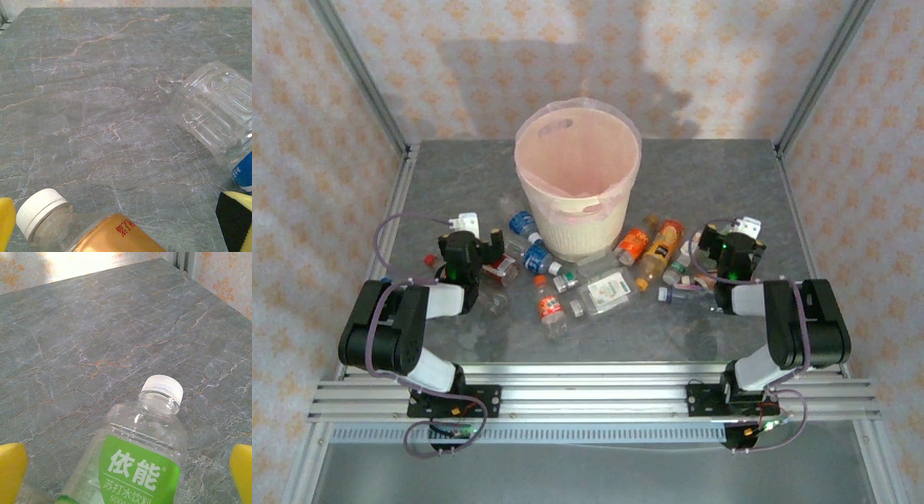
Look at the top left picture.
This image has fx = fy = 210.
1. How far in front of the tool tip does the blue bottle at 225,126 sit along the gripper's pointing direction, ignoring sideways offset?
About 67 millimeters
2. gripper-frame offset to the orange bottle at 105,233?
Left: 4 millimeters, down: 13 millimeters, back: 6 millimeters
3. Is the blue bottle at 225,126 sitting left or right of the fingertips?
Right
